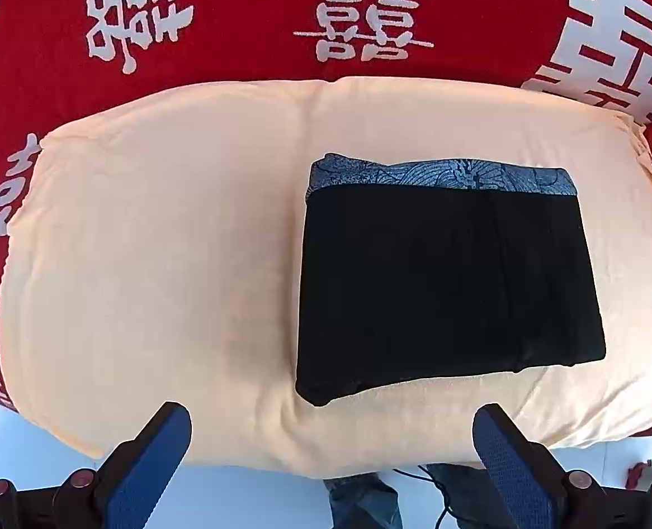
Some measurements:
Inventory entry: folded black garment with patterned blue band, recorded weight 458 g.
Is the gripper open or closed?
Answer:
It is open.
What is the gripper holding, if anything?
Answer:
The gripper is not holding anything.
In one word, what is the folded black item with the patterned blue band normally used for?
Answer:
Wearing
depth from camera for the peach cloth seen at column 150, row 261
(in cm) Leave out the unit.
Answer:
36.1
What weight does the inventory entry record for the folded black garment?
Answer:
The recorded weight is 458 g.
